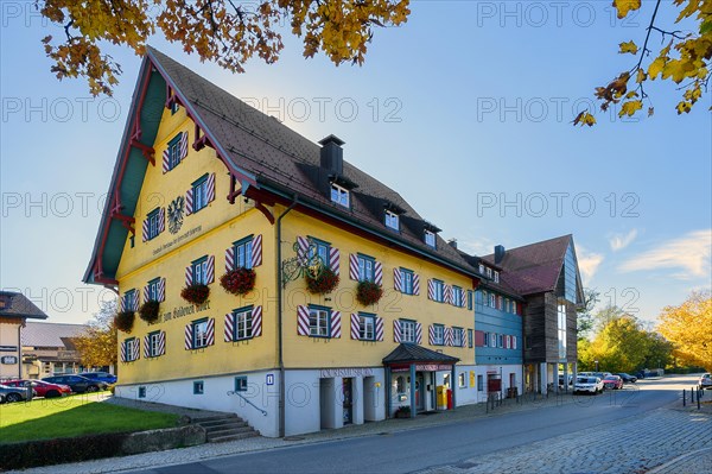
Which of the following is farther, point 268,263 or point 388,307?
point 388,307

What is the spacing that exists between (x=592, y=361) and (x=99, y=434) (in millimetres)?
60013

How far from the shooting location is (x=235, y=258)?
20.7 metres

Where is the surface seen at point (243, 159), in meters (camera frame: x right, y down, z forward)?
(-3.85, -2.65, 19.08)

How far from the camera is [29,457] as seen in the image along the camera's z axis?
41.5 ft

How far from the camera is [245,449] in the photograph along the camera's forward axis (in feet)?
50.0

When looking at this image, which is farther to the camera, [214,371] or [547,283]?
[547,283]

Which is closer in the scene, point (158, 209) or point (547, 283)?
point (158, 209)

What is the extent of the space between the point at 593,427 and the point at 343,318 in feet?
31.3

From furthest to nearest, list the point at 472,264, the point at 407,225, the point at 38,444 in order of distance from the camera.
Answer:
the point at 472,264 → the point at 407,225 → the point at 38,444

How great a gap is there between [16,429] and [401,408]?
14.3 m

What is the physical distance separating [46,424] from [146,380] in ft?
30.4

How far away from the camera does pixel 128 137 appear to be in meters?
25.9

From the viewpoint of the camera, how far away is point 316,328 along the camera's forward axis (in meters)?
20.2

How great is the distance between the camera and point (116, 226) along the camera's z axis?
94.0 feet

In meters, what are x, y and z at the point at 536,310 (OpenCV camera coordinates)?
(14.22, 5.78, 43.62)

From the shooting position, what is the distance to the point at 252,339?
19297mm

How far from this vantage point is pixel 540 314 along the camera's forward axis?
43188mm

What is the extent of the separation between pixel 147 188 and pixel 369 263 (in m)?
11.7

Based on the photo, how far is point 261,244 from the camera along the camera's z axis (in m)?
19.5

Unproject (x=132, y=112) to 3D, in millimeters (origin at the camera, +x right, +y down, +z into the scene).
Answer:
(-10037, -5591, 24906)

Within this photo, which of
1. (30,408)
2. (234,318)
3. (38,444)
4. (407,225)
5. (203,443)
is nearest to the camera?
(38,444)

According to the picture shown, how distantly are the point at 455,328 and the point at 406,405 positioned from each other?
24.7 ft
